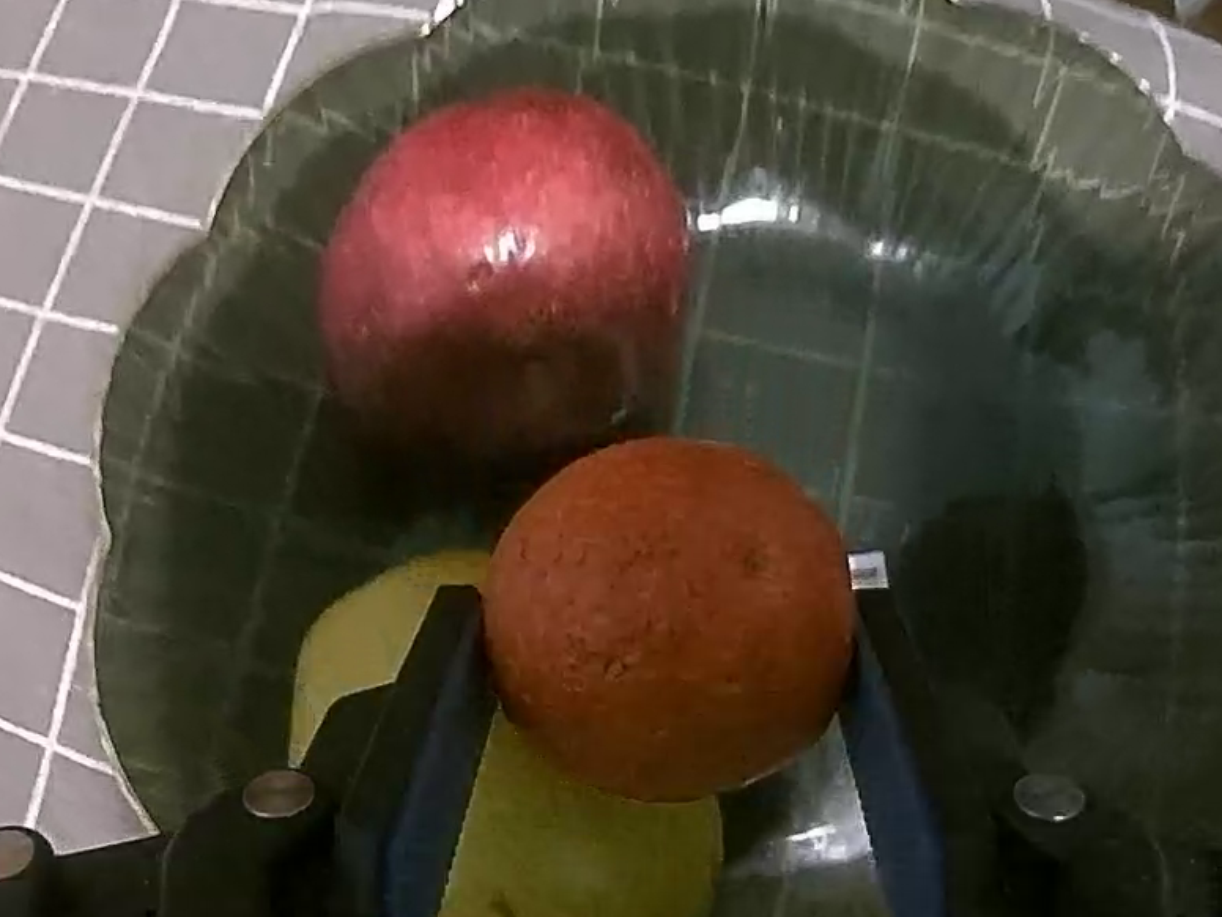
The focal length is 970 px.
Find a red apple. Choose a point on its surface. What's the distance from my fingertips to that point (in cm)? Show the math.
Where the fingertips would meet: at (658, 612), depth ≈ 13.1 cm
Red apple: at (504, 271), depth ≈ 15.4 cm
Ahead = object depth - fingertip depth = 15.4 - 13.1 = 2.3 cm
Right of the fingertips ≈ -2.5 cm
Down from the fingertips ≈ -4.9 cm
Straight-line distance = sqrt(ahead^2 + right^2 + down^2) = sqrt(2.3^2 + (-2.5)^2 + (-4.9)^2) = 6.0 cm
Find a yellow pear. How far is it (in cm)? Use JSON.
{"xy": [572, 891], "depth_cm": 11.9}
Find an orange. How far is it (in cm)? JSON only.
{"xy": [670, 618], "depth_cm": 9.5}
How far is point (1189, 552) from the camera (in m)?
0.193
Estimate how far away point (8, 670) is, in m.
0.171
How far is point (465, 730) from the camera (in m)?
0.094
